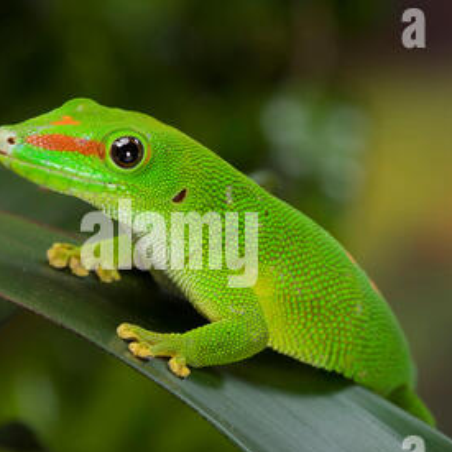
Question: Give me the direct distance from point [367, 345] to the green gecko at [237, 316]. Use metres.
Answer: 0.05 meters

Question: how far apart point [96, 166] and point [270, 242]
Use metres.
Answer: 0.05 meters

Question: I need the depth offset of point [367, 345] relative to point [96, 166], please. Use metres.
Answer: 0.05 meters

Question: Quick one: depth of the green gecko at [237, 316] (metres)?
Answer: 0.24 meters

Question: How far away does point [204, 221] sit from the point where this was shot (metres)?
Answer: 0.25 meters

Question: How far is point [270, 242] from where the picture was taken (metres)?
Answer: 0.26 meters

